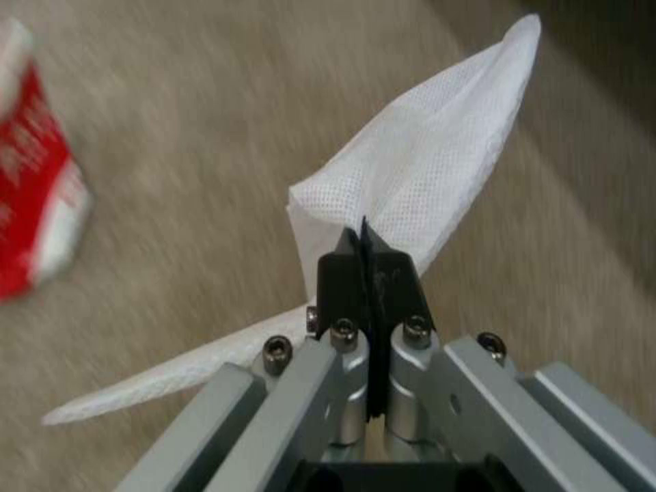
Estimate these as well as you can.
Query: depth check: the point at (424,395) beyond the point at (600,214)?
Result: no
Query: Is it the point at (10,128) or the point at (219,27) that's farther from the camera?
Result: That would be the point at (219,27).
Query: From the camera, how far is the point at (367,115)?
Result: I'd say 36.6cm.
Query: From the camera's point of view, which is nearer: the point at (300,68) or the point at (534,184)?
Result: The point at (534,184) is closest.
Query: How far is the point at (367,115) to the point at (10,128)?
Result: Looks like 32.0cm.
